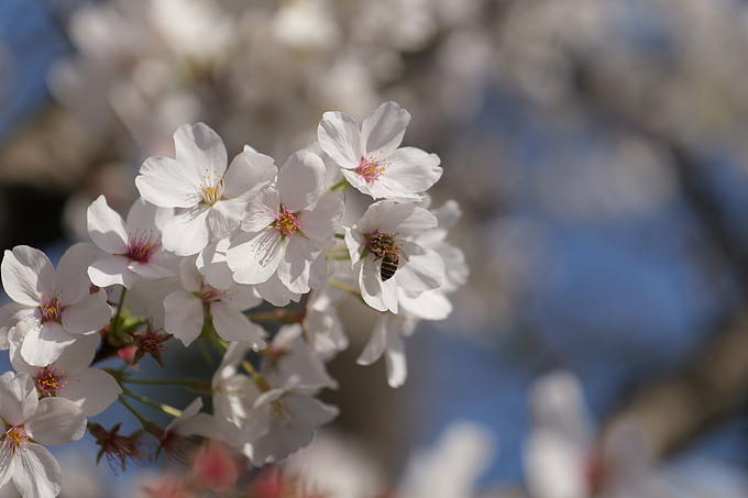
- depth to the white blossom petal seen at (407, 174): 0.260 metres
- camera range to the honeybee: 0.254 metres
- Euclidean distance the honeybee seen at (386, 253) to the white blossom petal seen at (407, 174): 0.022 metres
- depth to the open blossom facing camera seen at (288, 228): 0.249 metres
- range the open blossom facing camera seen at (288, 228) to the blossom cluster stem seen at (149, 404): 0.059 metres
- pixel (367, 284) to pixel (391, 331) straight line: 0.035 metres
- 3D dist pixel (98, 312) to pixel (231, 231): 0.037 metres
